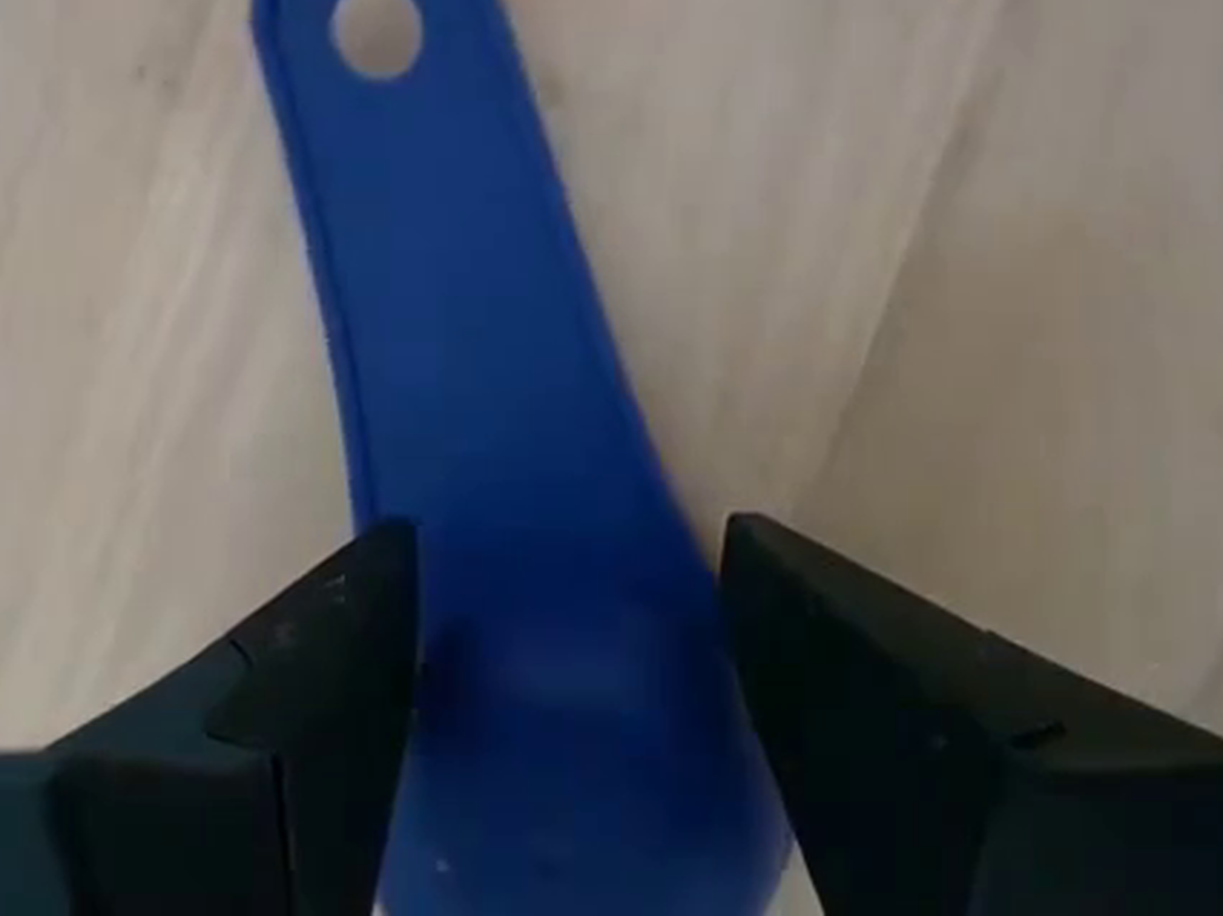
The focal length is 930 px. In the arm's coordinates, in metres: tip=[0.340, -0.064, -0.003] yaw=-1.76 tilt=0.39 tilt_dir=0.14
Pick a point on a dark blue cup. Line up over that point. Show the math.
Dark blue cup: at (512, 544)
Where the gripper would land: (575, 571)
Gap right in the image: about -0.007 m
Gap up in the image: about 0.004 m
Image right, in the arm's axes = (cos(yaw), sin(yaw)) = (cos(-1.76), sin(-1.76)) = (-0.188, -0.982)
Image up, in the arm's axes = (-sin(yaw), cos(yaw)) = (0.982, -0.188)
Move = gap right * image right + gap up * image up = -0.007 * (-0.188, -0.982) + 0.004 * (0.982, -0.188) = (0.005, 0.006) m
New position = tip + move = (0.340, -0.064) + (0.005, 0.006) = (0.345, -0.058) m
Length of the move = sqrt(0.005^2 + 0.006^2) = 0.008 m
Lined up before the move (within 0.02 m)? 0.008 < 0.02, so yes
